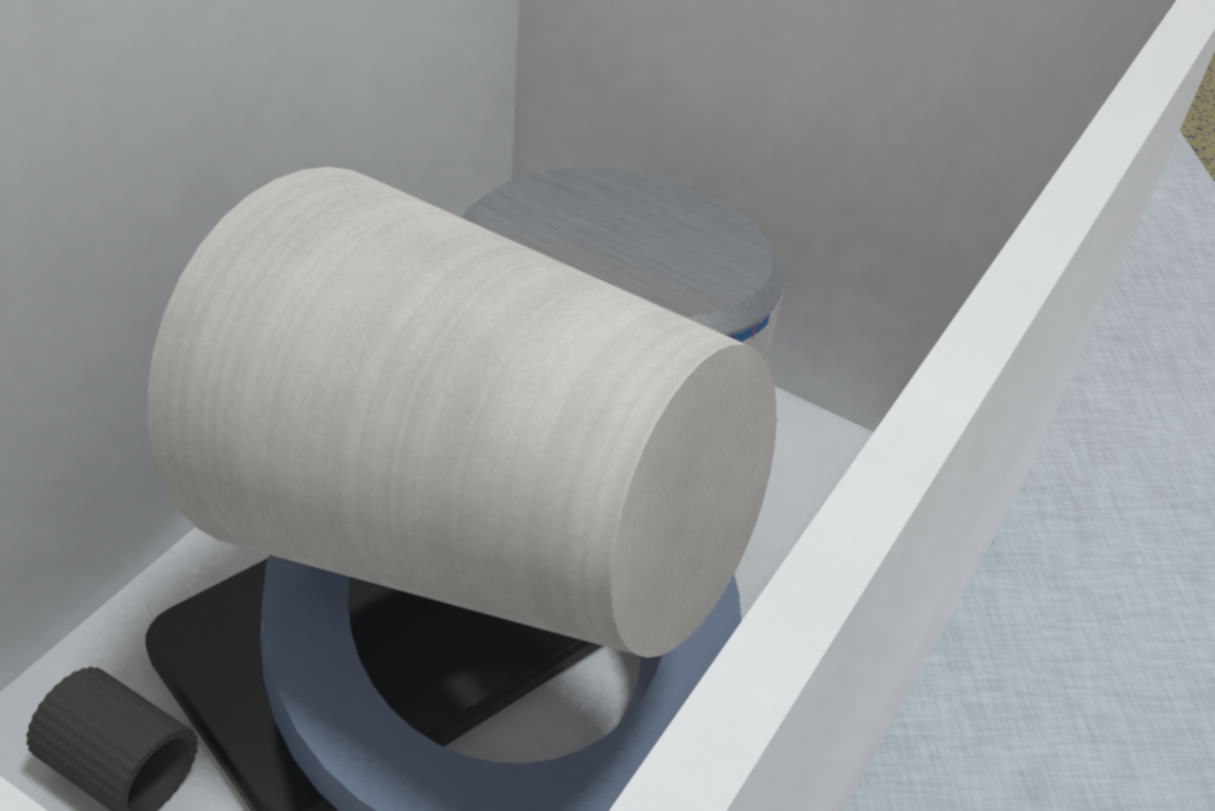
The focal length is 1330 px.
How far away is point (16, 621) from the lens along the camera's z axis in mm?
324

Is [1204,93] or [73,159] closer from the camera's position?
[73,159]

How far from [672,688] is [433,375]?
4.64 inches

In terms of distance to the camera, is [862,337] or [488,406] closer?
[488,406]

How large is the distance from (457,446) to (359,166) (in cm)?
16.5

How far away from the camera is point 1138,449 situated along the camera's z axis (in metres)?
0.433

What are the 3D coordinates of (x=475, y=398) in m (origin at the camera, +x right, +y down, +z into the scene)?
(-0.023, -0.001, 0.226)

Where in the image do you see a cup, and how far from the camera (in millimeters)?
(457, 416), 226 millimeters

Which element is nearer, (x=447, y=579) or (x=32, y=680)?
(x=447, y=579)

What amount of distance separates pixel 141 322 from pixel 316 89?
0.074 m

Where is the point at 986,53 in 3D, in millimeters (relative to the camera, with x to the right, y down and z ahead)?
(95, -88, 333)

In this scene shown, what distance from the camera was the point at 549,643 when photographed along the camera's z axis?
345mm

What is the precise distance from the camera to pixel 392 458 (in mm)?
231

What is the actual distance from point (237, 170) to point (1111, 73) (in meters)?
0.212

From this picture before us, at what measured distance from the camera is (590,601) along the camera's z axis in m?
0.223

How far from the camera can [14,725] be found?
1.063 ft

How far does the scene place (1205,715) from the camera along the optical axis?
1.180 feet

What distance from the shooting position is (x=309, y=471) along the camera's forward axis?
240 millimetres
